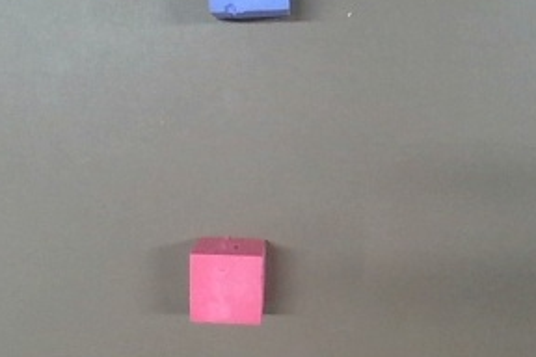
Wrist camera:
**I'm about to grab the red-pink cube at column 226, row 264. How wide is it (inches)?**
2.3

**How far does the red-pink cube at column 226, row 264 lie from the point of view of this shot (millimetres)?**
588

